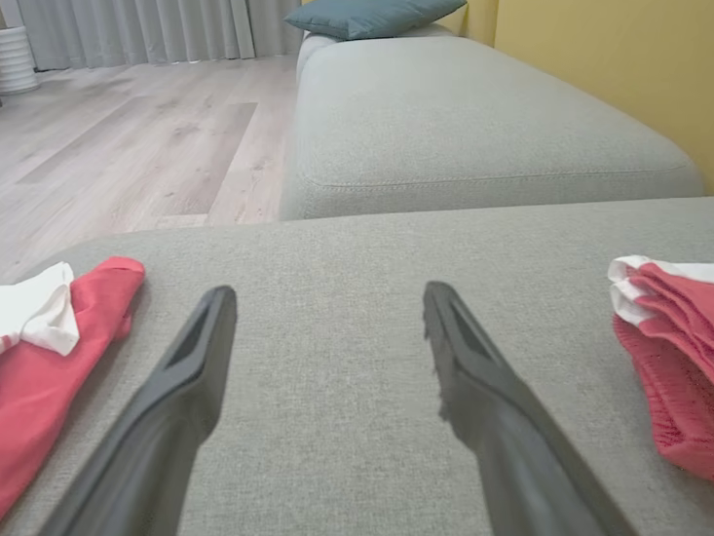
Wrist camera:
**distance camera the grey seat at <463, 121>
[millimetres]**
698 mm.

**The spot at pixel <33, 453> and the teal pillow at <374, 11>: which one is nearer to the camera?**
The spot at pixel <33, 453>.

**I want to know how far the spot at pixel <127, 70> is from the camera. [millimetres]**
3275 mm.

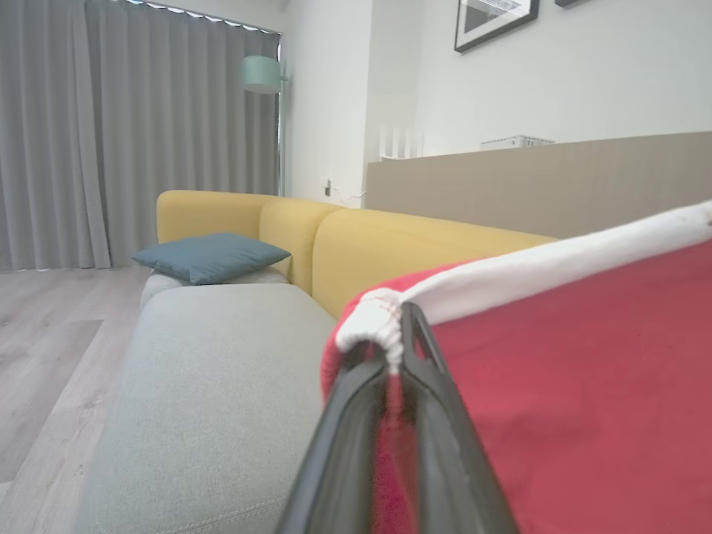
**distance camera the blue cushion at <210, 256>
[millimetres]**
1539 mm.

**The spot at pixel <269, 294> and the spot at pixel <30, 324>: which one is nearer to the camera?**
The spot at pixel <269, 294>.

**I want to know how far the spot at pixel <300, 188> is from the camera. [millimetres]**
2895 mm.

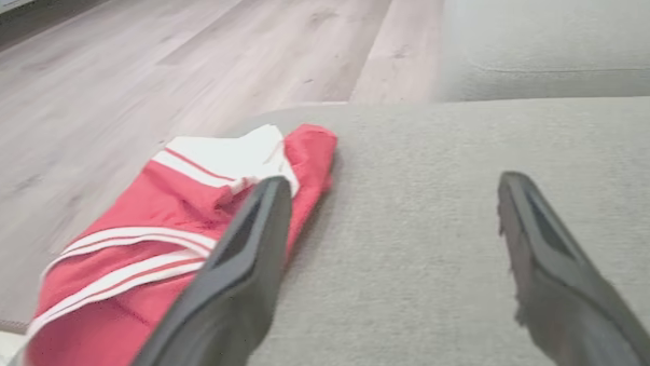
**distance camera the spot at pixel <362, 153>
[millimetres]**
426 mm.

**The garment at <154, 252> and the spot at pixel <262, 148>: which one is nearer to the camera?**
The garment at <154, 252>.

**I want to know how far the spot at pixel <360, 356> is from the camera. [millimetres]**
263 mm.

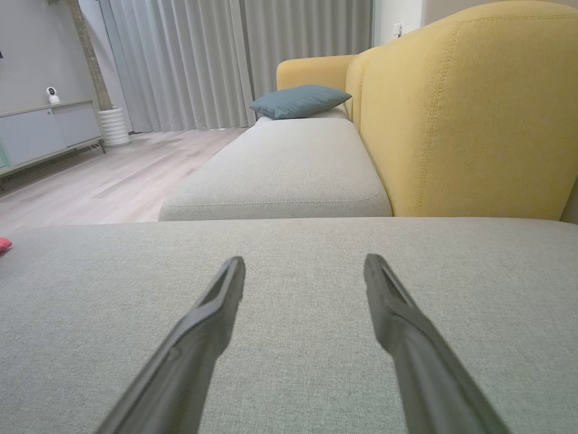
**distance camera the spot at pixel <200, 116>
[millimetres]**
3904 mm.

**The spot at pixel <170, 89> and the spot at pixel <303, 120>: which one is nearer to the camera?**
The spot at pixel <303, 120>.

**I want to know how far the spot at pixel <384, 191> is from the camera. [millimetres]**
716 mm.

